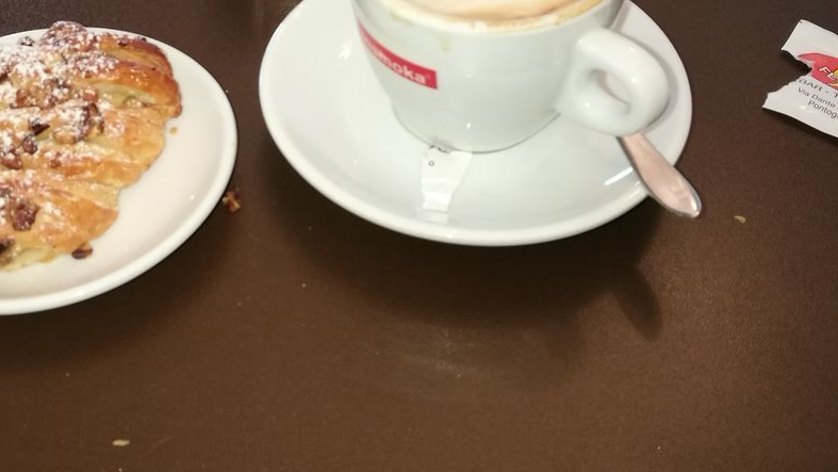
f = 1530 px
[INFO] distance from the metal teaspoon at <661, 177> to the spot at pixel <83, 318> (cm): 19
[INFO] depth to the metal teaspoon (cm): 48
[INFO] camera range to the braided pastry (cm): 50
